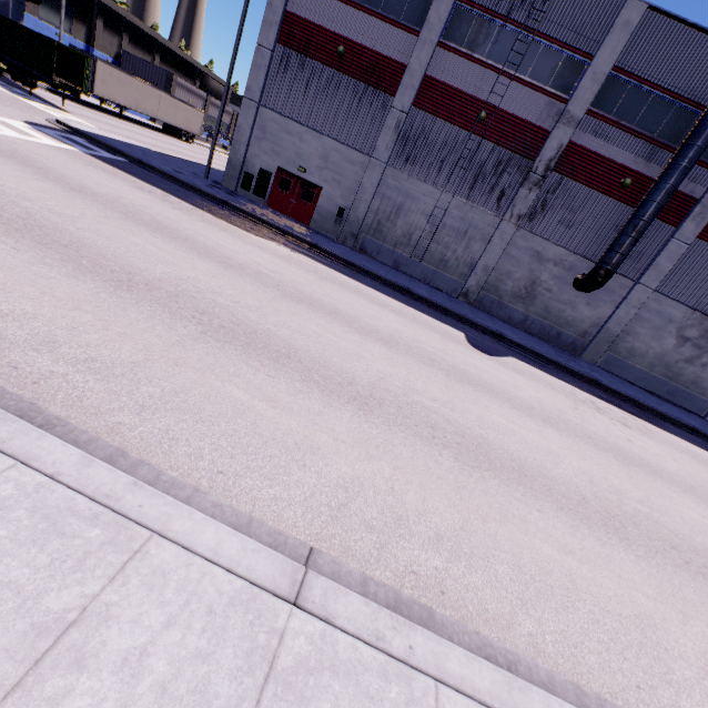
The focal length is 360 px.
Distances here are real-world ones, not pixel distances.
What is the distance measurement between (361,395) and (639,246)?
66.5 feet

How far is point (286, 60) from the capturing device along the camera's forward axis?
19173mm

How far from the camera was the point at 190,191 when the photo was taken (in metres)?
17.4

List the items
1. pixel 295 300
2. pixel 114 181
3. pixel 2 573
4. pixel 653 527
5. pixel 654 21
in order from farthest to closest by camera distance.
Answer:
pixel 654 21 → pixel 114 181 → pixel 295 300 → pixel 653 527 → pixel 2 573

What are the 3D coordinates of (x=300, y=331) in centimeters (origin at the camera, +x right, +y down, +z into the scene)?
(-124, -53, 820)

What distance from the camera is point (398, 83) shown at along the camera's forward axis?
18.5 m

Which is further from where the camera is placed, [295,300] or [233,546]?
[295,300]

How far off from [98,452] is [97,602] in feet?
5.07

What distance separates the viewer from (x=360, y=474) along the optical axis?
4848 millimetres

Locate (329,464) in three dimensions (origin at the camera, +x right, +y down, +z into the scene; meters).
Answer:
(-0.33, 1.48, 4.77)

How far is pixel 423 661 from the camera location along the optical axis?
9.25 feet

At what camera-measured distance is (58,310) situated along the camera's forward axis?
206 inches

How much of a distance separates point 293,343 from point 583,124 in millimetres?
19587

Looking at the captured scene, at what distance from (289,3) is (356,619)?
25.7 meters

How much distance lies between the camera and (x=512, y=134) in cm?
1828

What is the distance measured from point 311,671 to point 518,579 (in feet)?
10.0

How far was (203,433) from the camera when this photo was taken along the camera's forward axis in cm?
433

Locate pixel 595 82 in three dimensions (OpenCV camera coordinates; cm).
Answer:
(1142, -1283, 1679)

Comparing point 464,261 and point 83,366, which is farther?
point 464,261

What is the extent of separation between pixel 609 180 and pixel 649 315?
772cm

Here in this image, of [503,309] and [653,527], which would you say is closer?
[653,527]

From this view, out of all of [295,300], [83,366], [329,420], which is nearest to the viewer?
[83,366]

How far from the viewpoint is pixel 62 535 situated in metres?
2.58
